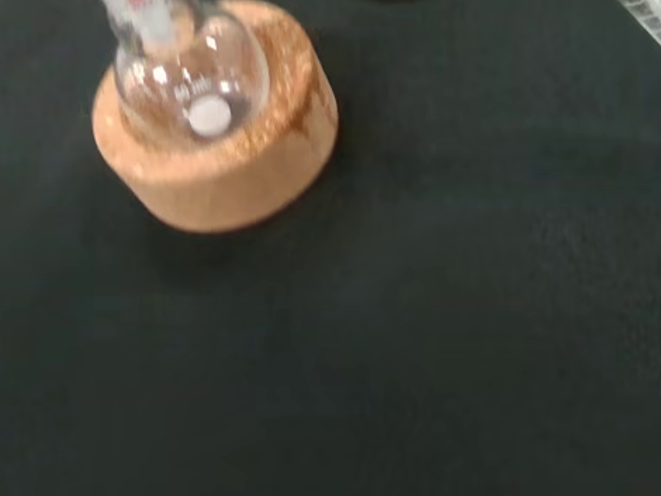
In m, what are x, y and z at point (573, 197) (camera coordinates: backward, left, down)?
(-0.259, -0.073, -0.015)

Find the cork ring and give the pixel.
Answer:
(234, 162)

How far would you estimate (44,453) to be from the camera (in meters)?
0.27

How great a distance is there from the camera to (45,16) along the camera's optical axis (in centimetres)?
37.9

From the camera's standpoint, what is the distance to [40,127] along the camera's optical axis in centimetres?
34.4

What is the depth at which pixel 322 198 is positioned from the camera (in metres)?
0.29

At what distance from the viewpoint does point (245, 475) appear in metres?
0.24

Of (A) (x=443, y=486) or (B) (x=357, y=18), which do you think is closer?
(A) (x=443, y=486)

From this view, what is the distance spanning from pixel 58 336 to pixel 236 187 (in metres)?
0.08

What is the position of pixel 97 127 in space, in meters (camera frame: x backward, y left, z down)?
(-0.289, 0.077, -0.040)

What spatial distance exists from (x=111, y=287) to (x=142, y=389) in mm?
42

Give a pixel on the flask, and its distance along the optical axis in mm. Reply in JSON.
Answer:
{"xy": [191, 70], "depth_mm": 266}

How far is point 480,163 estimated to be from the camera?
27.5 centimetres

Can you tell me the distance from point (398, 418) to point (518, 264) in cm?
5.8

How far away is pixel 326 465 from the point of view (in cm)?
23.7

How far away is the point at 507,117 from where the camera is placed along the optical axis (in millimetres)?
282

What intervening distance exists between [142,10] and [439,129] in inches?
4.00

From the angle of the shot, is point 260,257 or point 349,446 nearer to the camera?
point 349,446

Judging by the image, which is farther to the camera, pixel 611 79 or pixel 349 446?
pixel 611 79
